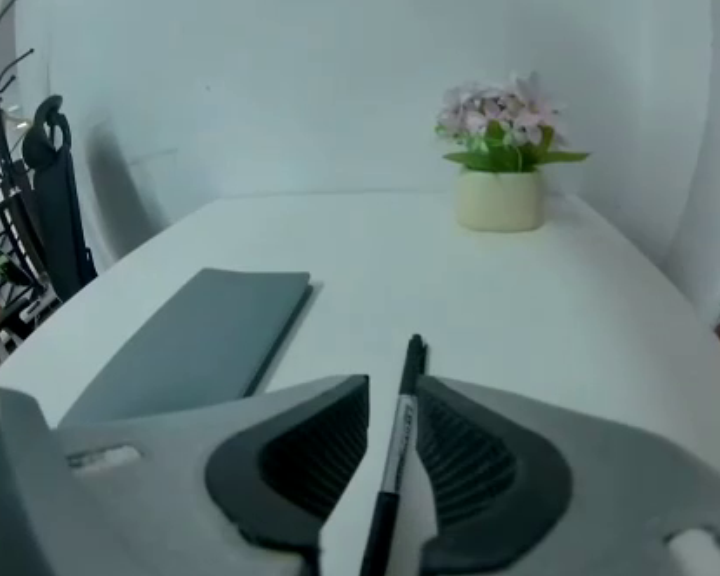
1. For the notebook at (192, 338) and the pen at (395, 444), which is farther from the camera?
notebook
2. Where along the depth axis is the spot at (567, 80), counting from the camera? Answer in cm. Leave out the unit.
26.7
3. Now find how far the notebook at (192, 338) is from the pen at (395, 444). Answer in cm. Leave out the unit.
19.3
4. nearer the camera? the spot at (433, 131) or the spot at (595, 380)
spot at (595, 380)
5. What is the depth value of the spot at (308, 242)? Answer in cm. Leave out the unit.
35.6
